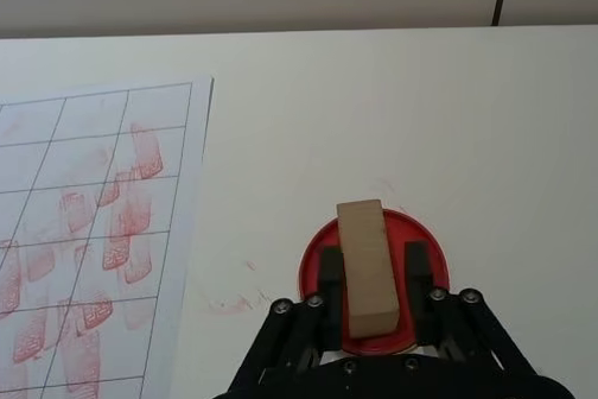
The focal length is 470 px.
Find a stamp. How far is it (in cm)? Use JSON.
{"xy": [364, 264], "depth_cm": 17.3}
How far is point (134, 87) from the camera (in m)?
0.295
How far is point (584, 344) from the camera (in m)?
0.196
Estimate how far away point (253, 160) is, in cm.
26.1
